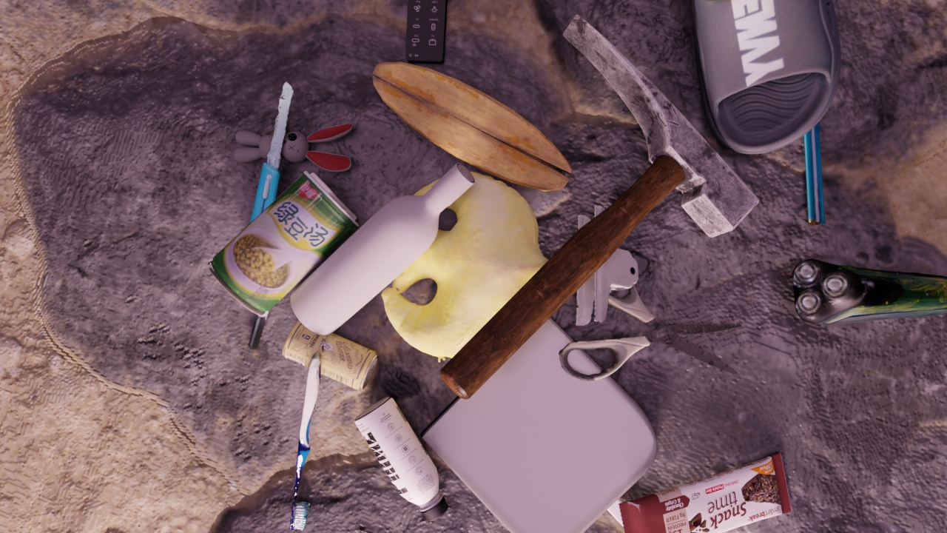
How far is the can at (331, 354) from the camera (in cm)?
62.4
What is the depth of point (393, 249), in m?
0.554
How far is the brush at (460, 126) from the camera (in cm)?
59.9
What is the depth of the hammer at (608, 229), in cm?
54.4
